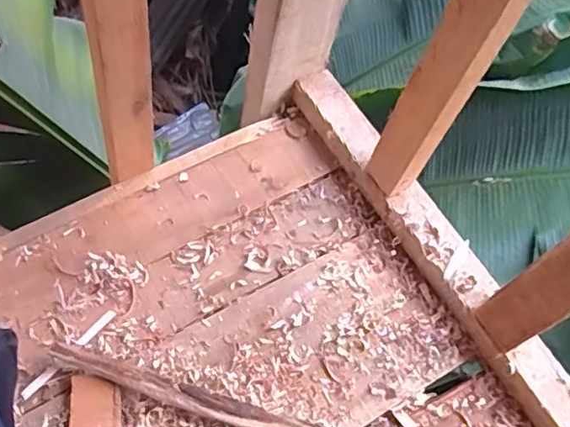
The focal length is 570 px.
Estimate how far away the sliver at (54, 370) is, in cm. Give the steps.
Opposite edges: (21, 399), (114, 310)
Actual span ≈ 13.0 cm
Span in pixels = √((114 − 21)² + (399 − 310)²) = 129 px
Distance = focal length × actual span ÷ span in pixels = 570 × 13.0 ÷ 129 = 57.4 cm
